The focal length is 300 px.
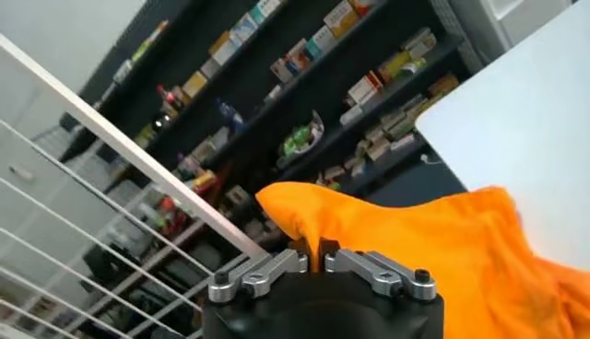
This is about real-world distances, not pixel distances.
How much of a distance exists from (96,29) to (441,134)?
2004mm

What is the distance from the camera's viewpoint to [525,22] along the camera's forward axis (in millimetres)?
1320

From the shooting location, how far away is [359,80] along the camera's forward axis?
5.626ft

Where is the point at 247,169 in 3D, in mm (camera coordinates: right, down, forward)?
(-344, -15, 2075)

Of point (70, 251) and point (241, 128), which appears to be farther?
point (70, 251)

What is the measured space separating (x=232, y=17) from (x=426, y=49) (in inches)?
41.60

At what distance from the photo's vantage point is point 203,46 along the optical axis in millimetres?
1711

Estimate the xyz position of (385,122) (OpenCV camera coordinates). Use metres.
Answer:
(0.540, -0.307, 1.855)

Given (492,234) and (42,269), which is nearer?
(492,234)

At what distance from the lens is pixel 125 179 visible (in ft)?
7.130

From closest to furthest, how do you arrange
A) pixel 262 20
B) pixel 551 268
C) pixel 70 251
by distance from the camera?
pixel 551 268, pixel 262 20, pixel 70 251

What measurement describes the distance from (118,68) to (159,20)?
40.5 cm

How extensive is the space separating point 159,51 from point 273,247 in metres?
1.467

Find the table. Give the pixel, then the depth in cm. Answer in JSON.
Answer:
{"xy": [525, 111], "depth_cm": 41.6}

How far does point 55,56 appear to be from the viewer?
1.808m

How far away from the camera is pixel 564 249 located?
0.277m

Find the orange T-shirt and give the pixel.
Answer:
[433,244]

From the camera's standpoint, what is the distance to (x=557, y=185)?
1.050 ft

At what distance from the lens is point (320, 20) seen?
1645mm
